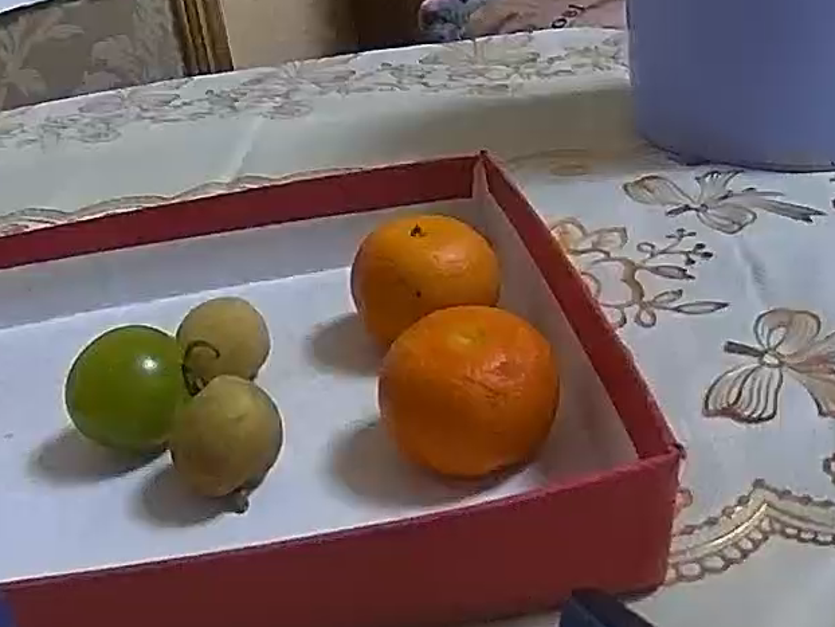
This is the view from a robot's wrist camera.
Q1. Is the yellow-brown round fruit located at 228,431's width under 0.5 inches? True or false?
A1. False.

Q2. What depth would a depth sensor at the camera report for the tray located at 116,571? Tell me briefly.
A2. 7.2 inches from the camera.

